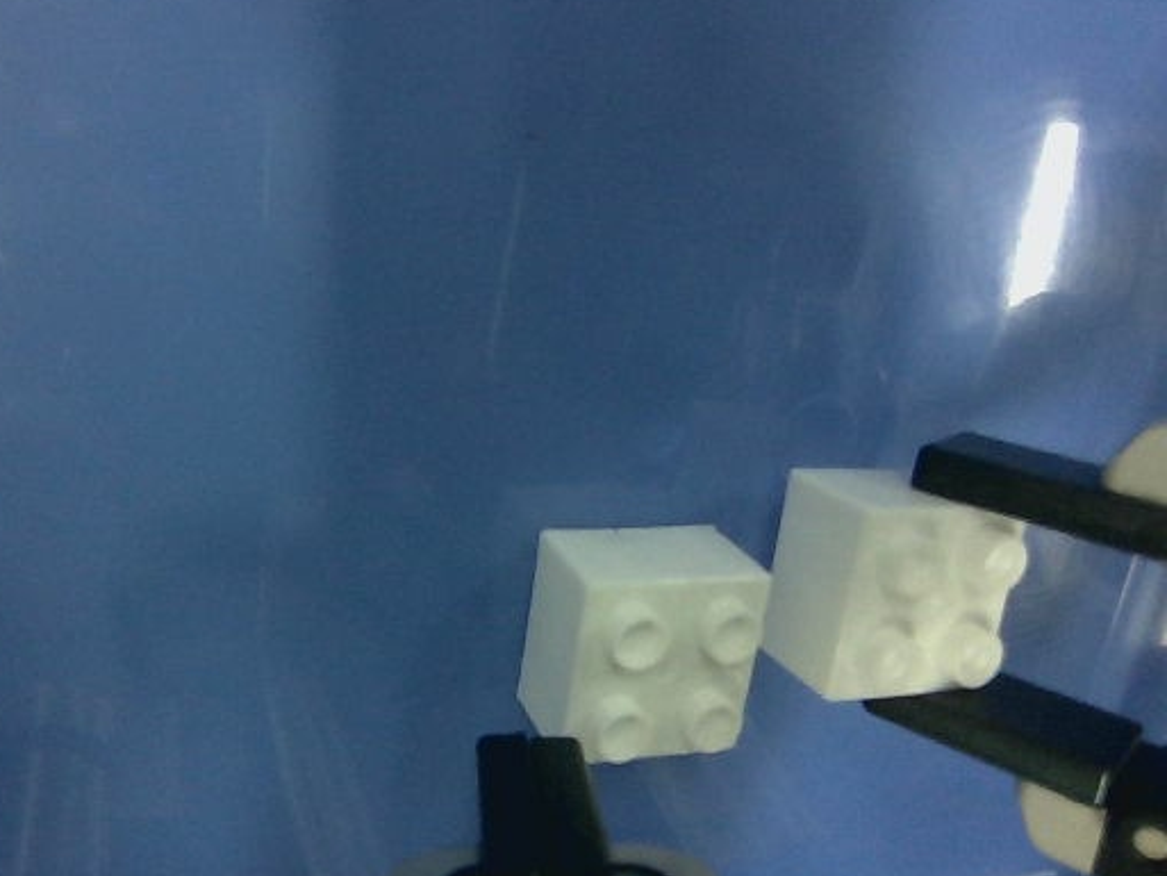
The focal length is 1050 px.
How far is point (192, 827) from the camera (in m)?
0.17
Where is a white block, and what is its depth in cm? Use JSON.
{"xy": [644, 635], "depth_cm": 16.0}
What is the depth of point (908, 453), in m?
0.19
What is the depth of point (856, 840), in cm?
22.1
